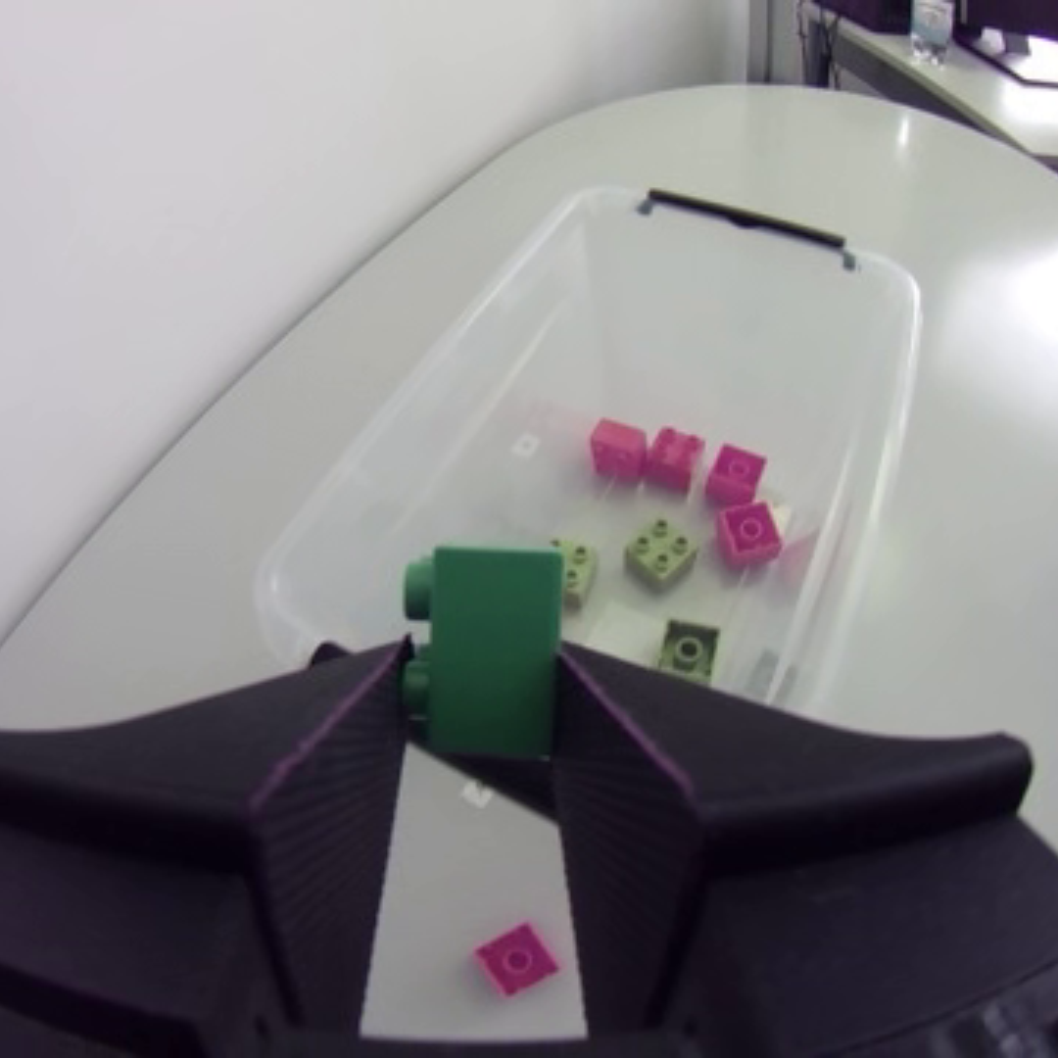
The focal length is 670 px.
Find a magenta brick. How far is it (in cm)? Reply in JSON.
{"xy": [512, 959], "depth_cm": 26.1}
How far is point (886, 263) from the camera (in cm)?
26.5
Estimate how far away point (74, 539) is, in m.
0.489
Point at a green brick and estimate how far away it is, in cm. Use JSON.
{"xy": [480, 589], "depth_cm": 10.2}
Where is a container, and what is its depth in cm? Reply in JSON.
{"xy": [700, 324], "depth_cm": 35.9}
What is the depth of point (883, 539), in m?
0.372
